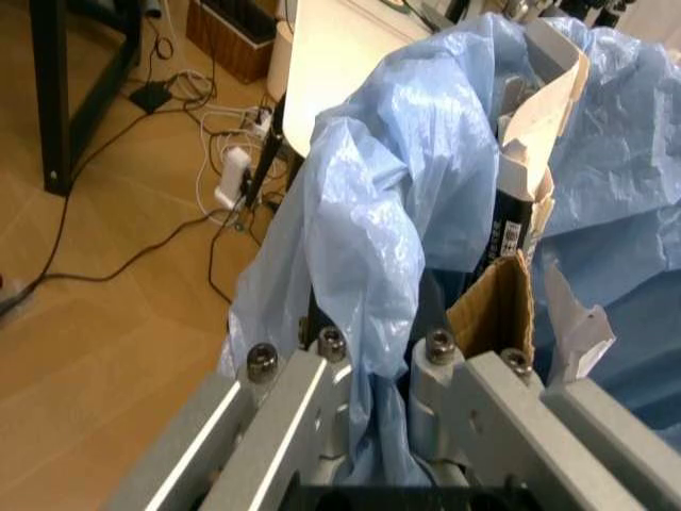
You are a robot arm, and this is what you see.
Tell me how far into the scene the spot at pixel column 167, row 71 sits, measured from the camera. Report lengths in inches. Somewhere near 62.5 inches.
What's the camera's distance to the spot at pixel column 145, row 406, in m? The camera is 0.840 meters from the spot at pixel column 145, row 406.
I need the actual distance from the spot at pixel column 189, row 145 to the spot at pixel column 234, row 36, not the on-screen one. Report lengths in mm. Somewhere around 616 millimeters.
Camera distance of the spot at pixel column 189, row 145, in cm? Roughly 140.5 centimeters from the viewpoint.
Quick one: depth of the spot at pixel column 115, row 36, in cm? It's 154.6 centimeters away.
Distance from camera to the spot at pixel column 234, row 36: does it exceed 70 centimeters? yes
